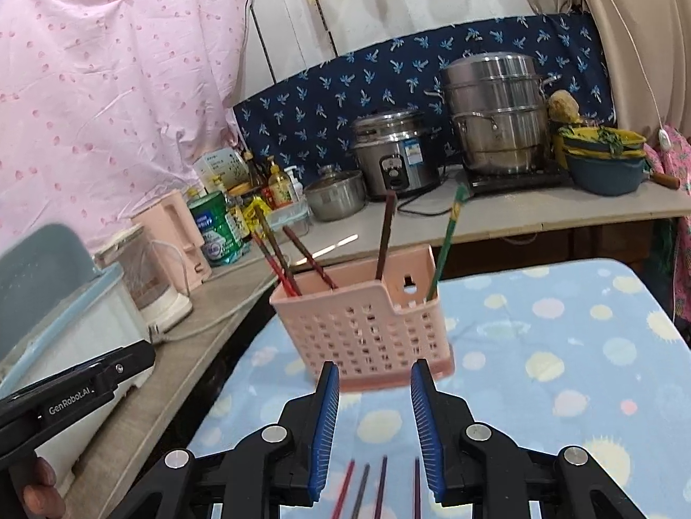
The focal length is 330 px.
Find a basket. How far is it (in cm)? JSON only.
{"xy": [370, 326], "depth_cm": 35.0}
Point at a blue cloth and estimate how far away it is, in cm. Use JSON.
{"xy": [300, 119], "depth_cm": 111.4}
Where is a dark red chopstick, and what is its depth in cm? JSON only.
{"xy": [344, 490], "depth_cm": 28.1}
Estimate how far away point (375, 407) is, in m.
0.37
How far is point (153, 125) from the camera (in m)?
0.75
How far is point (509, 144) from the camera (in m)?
0.70
